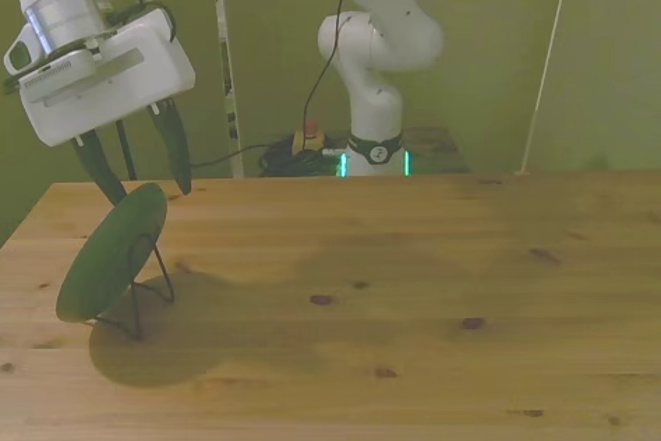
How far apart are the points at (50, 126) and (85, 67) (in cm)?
8.5
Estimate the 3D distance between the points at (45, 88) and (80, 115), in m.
0.050
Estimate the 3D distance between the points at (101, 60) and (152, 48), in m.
0.065
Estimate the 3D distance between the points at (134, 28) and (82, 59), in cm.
6.4
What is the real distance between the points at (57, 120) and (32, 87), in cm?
4.3
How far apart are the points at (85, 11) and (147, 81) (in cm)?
8.6
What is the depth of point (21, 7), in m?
0.528
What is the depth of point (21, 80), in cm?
57.5
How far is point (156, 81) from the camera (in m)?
0.533
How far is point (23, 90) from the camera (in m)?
0.582
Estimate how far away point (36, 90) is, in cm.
58.5
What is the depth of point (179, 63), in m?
0.535
